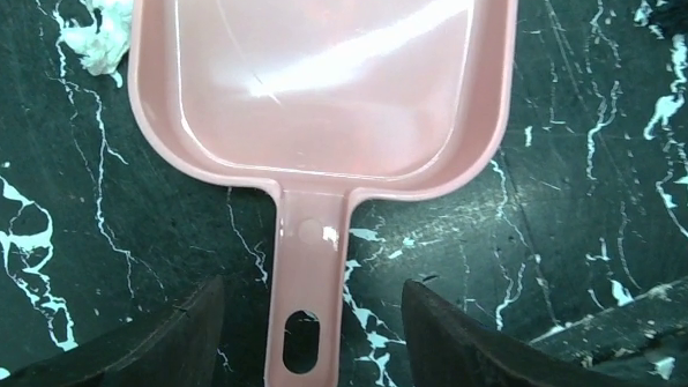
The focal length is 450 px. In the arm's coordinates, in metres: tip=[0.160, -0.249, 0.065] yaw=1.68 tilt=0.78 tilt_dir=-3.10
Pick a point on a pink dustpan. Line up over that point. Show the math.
Pink dustpan: pixel (329, 82)
Where the gripper would land: (309, 281)
Offset right in the picture ≈ 0.009 m
Offset up in the picture ≈ 0.077 m
Picture right, in the arm's axes = (cos(yaw), sin(yaw)) = (cos(1.68), sin(1.68)) = (-0.109, 0.994)
Picture up, in the arm's axes = (-sin(yaw), cos(yaw)) = (-0.994, -0.109)
Move = offset right · picture right + offset up · picture up = 0.009 · (-0.109, 0.994) + 0.077 · (-0.994, -0.109) = (-0.078, 0.001) m
Target = tip + move = (0.160, -0.249) + (-0.078, 0.001) = (0.082, -0.248) m
Distance to move = √((-0.078)² + 0.001²) = 0.078 m
Lined up already (within 0.02 m)? 0.078 ≥ 0.02, so no
